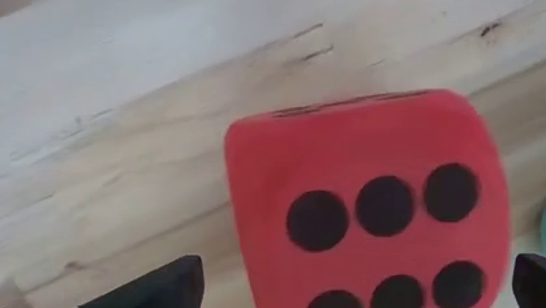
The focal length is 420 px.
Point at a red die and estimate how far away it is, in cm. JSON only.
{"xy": [365, 227], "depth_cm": 11.2}
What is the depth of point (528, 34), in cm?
19.2
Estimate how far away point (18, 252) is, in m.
0.171
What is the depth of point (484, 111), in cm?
19.7
